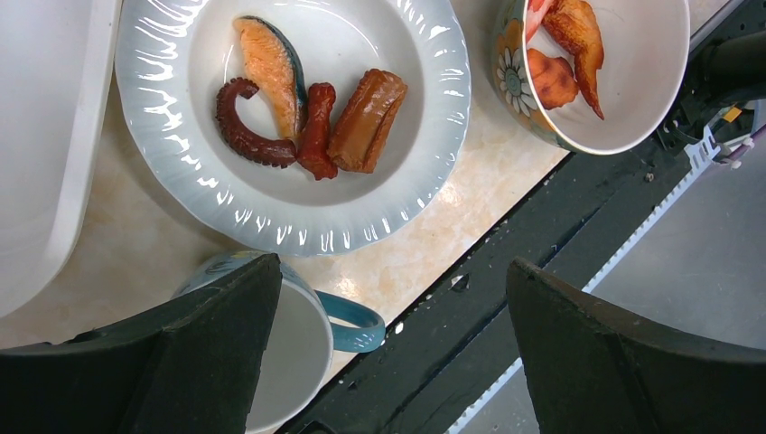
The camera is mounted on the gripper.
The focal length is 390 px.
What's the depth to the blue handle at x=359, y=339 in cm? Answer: 21.6 cm
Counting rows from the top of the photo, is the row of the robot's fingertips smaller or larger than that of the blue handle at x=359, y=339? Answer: smaller
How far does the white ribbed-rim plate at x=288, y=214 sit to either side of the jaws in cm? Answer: left by 6.4 cm
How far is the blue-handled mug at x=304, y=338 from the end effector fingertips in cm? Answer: 7.7 cm
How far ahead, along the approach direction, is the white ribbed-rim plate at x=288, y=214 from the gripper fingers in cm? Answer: 7.8 cm
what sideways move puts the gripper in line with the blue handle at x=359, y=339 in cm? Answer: left by 1.6 cm
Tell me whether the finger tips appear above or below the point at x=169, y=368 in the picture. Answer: above
